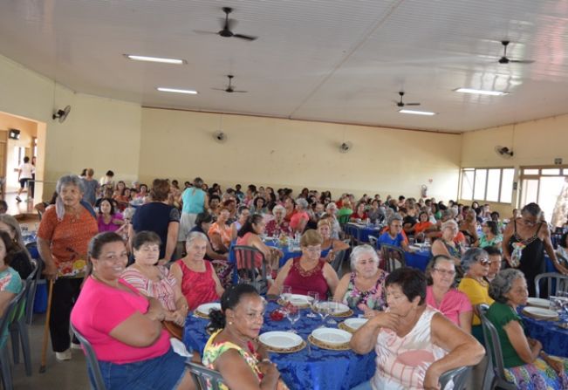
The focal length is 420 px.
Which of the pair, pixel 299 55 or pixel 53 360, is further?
pixel 299 55

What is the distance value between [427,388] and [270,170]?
13329 millimetres

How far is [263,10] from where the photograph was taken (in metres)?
5.46

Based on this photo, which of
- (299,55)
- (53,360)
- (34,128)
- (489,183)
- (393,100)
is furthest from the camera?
(34,128)

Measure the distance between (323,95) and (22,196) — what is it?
11.3m

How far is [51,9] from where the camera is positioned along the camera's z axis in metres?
6.04

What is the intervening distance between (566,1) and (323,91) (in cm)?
597

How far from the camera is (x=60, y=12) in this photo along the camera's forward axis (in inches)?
242

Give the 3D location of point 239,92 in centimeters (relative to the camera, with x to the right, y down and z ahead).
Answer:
(-110, -254, 1048)

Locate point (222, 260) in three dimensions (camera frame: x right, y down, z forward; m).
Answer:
(-0.76, 0.81, 5.21)

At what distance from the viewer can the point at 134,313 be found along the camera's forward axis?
2180 millimetres

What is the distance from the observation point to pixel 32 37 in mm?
7371

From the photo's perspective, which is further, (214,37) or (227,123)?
(227,123)

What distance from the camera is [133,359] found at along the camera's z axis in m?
2.31

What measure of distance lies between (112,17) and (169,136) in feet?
28.5

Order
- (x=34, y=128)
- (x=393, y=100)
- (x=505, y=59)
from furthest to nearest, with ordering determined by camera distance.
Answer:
(x=34, y=128) → (x=393, y=100) → (x=505, y=59)

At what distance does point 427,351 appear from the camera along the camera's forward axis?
7.01ft

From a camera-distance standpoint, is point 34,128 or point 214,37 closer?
point 214,37

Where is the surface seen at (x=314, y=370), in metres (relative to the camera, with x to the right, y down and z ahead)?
(0.16, 0.90, 2.18)

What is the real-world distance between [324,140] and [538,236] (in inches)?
427

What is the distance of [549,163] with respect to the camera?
455 inches

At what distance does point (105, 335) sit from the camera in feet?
7.07

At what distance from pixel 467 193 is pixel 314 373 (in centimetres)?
1518
